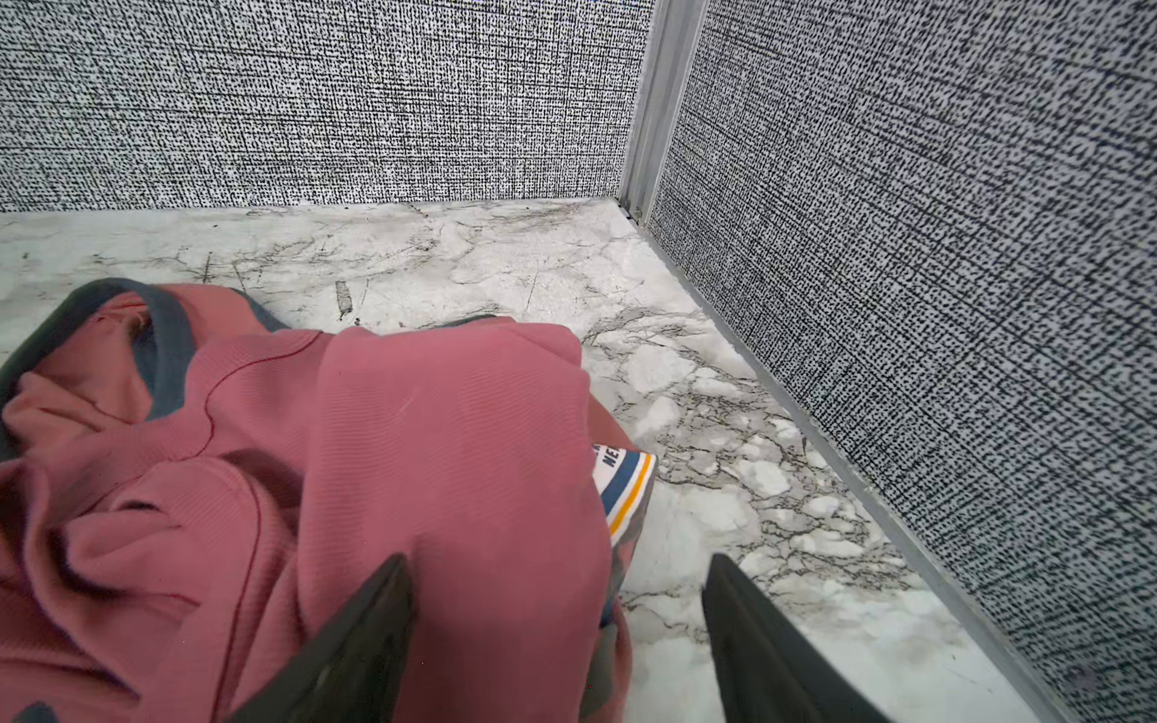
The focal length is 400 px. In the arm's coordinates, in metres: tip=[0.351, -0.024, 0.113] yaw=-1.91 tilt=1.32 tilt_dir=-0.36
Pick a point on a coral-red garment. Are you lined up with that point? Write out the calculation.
Coral-red garment: at (194, 531)
Where the gripper would land if lowered vertically: (555, 588)
Offset right in the picture ~ -0.110 m
Offset up in the picture ~ 0.021 m
Picture right, in the arm's axes = (cos(yaw), sin(yaw)) = (cos(-1.91), sin(-1.91)) = (-0.333, -0.943)
Picture up, in the arm's axes = (-sin(yaw), cos(yaw)) = (0.943, -0.333)
Move = offset right * picture right + offset up * picture up = -0.110 * (-0.333, -0.943) + 0.021 * (0.943, -0.333) = (0.056, 0.097) m
New position = tip + move = (0.351, -0.024) + (0.056, 0.097) = (0.407, 0.073) m
Distance to move = sqrt(0.056**2 + 0.097**2) = 0.112 m
Lined up (within 0.02 m)? 0.112 >= 0.02, so no
